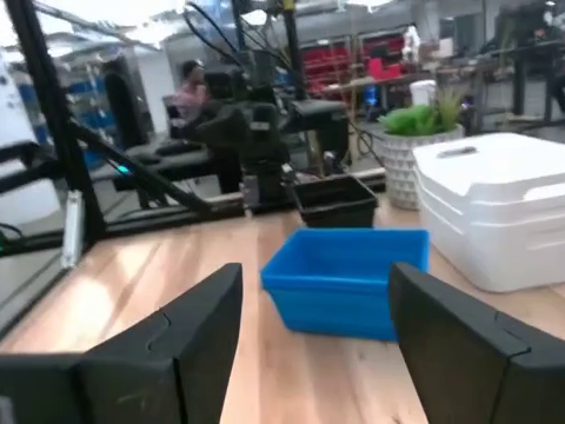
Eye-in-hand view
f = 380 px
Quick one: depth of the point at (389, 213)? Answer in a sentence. It's about 0.687 m away.
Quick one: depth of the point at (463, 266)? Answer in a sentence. It's about 0.420 m away.
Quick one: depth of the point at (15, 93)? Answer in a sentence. It's about 2.957 m away.
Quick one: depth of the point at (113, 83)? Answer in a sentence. It's about 1.891 m away.
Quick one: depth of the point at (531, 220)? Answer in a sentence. It's about 0.380 m away.
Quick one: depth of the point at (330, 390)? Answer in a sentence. It's about 0.299 m away.
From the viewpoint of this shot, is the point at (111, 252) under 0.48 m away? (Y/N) N
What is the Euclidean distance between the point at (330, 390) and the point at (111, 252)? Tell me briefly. About 0.556 m, straight-line.
